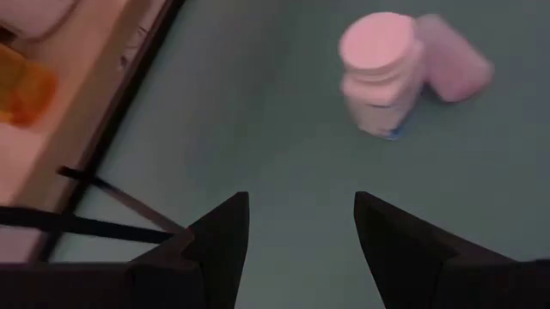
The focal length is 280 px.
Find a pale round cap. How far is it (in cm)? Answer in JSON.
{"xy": [376, 42], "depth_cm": 15.5}
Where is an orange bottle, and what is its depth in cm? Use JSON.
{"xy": [27, 80], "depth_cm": 15.4}
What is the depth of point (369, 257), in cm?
9.2
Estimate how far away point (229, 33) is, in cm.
34.8
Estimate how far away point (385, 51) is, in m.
0.154
